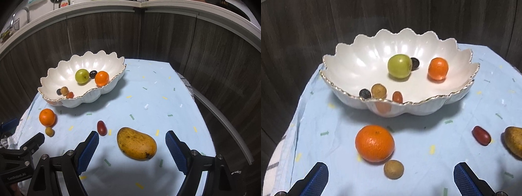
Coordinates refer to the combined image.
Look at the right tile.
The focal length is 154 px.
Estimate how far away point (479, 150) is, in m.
0.185
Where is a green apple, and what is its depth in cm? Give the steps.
Pixel: (399, 66)
Edges: (387, 66), (411, 66)
Span in pixels = 411 - 387 = 24 px
Actual span ≈ 4.5 cm
Depth = focal length · actual span / span in pixels = 154 · 4.5 / 24 = 28.9 cm
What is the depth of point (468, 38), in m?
0.494
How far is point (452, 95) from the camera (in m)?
0.183
